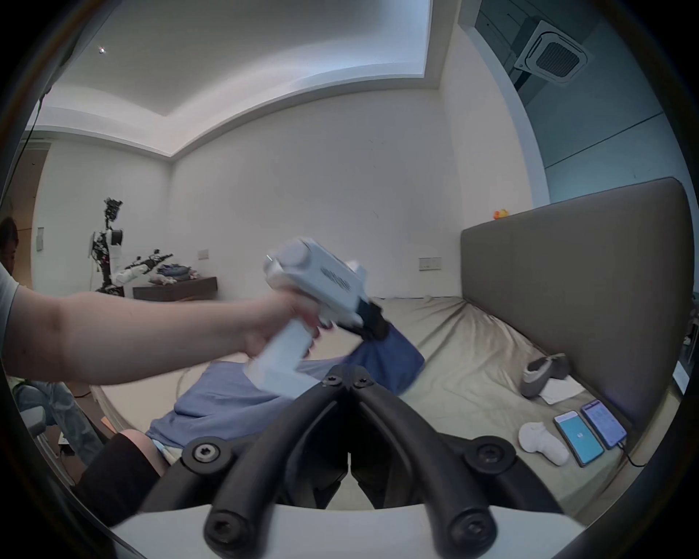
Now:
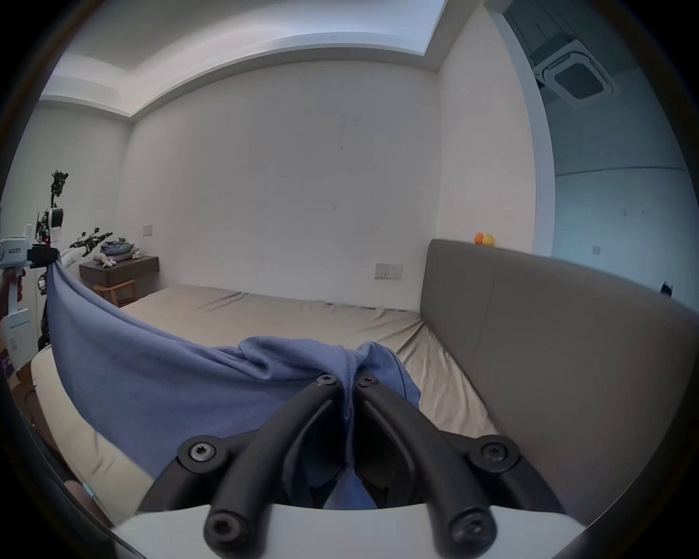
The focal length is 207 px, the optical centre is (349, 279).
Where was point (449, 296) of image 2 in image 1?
[483, 269]
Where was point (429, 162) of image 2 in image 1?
[447, 167]
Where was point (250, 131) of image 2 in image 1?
[292, 161]
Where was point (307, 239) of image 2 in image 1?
[356, 245]
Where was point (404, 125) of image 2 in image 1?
[420, 139]
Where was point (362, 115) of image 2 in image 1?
[384, 137]
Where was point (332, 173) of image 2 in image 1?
[369, 188]
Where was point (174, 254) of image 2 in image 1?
[231, 273]
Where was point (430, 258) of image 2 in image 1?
[463, 247]
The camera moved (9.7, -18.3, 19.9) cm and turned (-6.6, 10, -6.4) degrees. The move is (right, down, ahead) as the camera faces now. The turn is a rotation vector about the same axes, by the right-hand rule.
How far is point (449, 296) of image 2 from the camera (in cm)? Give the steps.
Match in image 1: (483, 269)
Lens distortion: too large to triangulate
Depth by eye ≈ 89.3 cm
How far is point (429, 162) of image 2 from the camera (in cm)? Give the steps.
Match in image 1: (447, 167)
Lens distortion: too large to triangulate
Depth by eye ≈ 115.4 cm
